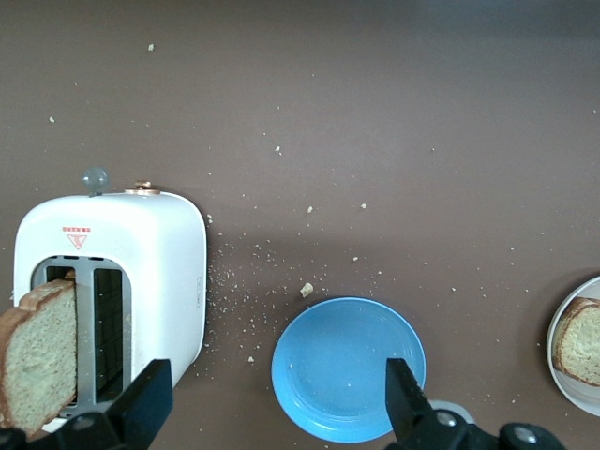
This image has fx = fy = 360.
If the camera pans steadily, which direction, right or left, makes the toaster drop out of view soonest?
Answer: right
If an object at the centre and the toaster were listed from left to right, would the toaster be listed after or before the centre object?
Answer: before
